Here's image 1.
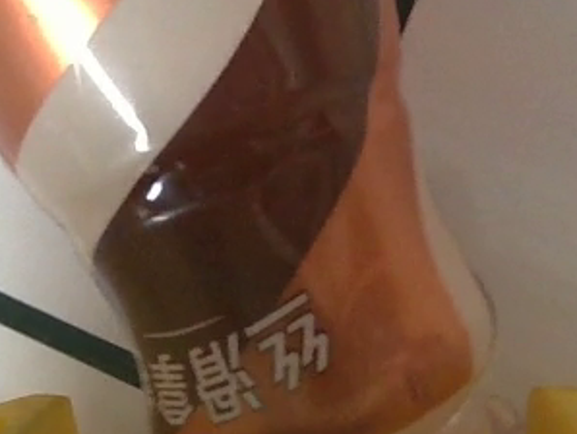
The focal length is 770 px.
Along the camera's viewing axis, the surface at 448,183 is 4.0 in out.
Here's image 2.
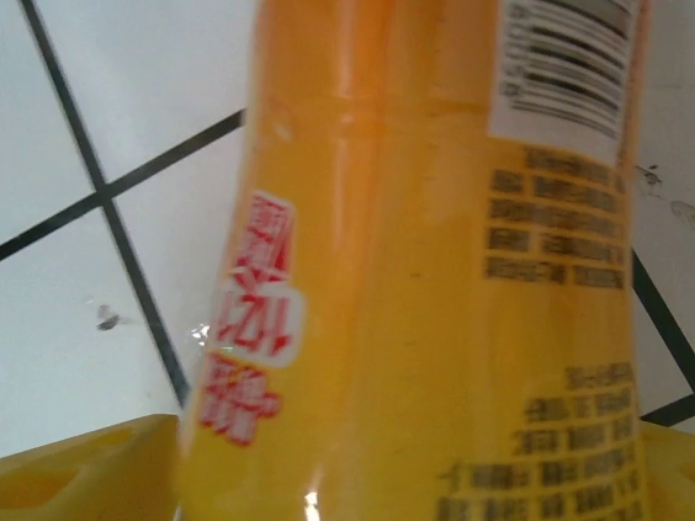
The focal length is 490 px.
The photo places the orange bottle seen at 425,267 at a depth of 2.0 in.
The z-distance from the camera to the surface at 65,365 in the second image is 4.7 in.
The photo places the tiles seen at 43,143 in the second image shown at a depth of 5.0 in.
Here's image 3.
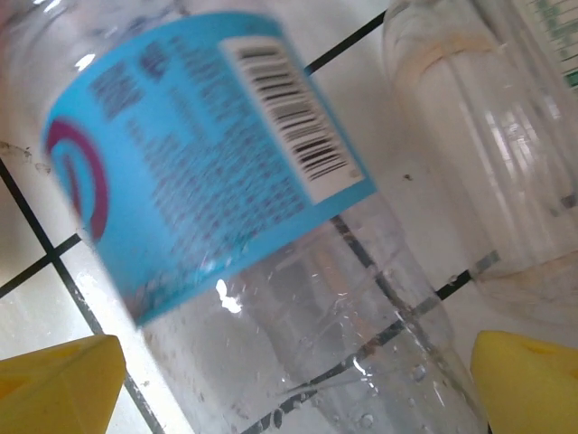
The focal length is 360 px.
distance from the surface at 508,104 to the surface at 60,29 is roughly 6.9 in
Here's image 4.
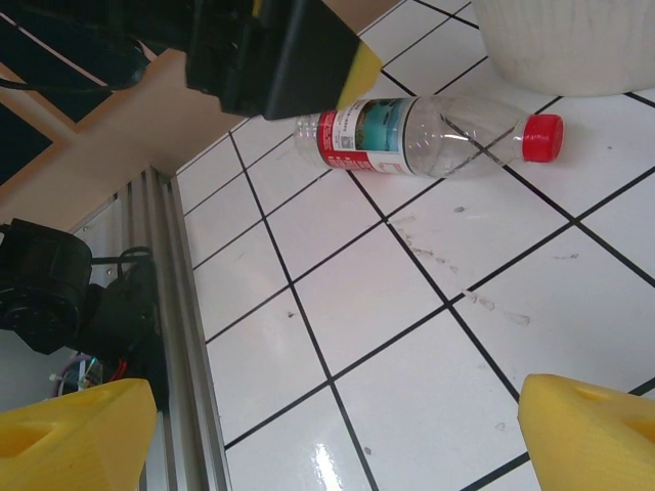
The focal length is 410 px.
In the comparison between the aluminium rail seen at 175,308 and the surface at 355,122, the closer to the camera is the surface at 355,122.
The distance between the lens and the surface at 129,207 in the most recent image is 23.5 in.
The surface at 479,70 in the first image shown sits 4.0 in from the camera.
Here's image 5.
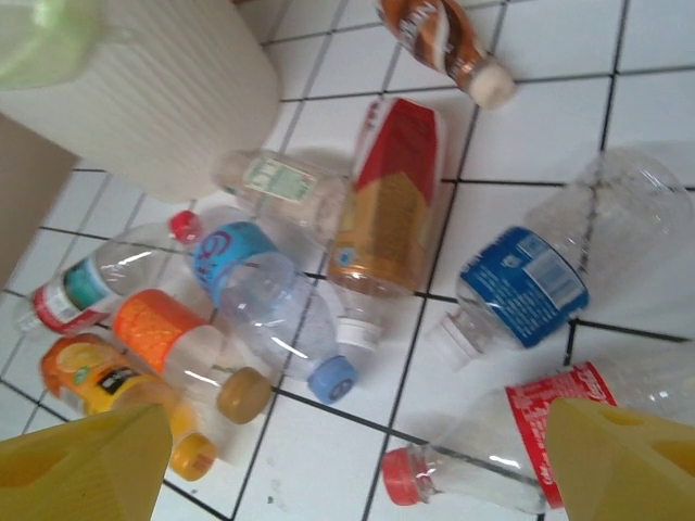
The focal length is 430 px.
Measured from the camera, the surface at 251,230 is 13.8 in away.
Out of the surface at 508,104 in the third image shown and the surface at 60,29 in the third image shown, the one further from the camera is the surface at 60,29 in the third image shown.
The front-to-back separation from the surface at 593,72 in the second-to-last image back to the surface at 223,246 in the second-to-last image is 5.8 in.
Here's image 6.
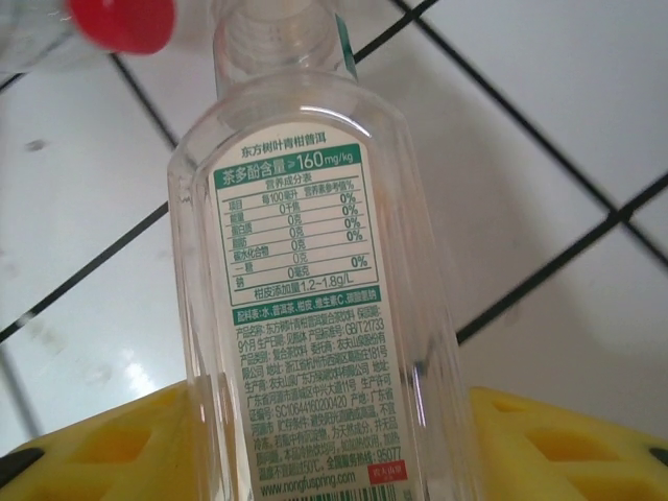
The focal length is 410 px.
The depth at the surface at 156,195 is 6.1 in.
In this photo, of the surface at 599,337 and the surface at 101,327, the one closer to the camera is the surface at 599,337.
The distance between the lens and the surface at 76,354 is 5.8 in.
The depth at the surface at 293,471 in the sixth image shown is 2.6 in.
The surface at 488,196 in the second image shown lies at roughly 2.0 in from the camera.
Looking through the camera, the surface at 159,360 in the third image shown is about 5.2 in away.
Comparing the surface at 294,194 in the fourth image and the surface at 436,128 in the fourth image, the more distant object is the surface at 294,194 in the fourth image.
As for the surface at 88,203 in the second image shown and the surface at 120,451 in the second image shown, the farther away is the surface at 88,203 in the second image shown.
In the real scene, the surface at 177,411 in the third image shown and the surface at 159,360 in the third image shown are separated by 0.8 in, point to point.
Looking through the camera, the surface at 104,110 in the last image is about 6.6 in away.
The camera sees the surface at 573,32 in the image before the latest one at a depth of 14.1 in.
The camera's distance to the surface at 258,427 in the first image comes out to 2.8 in.
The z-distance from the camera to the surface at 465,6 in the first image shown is 4.0 in.
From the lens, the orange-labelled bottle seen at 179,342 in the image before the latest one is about 13.2 in away.
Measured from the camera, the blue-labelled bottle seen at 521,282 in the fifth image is 9.2 in away.
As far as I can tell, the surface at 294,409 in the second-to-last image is 13.0 in from the camera.
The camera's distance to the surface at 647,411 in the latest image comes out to 4.4 in.
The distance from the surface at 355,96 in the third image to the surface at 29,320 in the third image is 6.1 in.
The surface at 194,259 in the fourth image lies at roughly 17.7 in from the camera.
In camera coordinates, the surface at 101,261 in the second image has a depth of 4.7 in.
